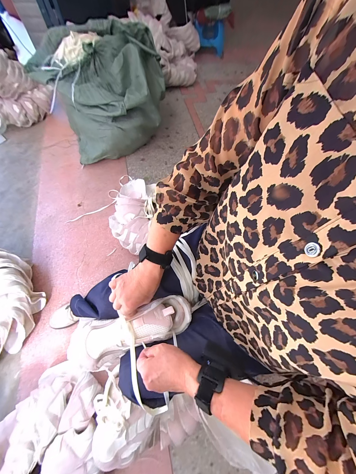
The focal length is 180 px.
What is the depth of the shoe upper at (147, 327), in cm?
38.7
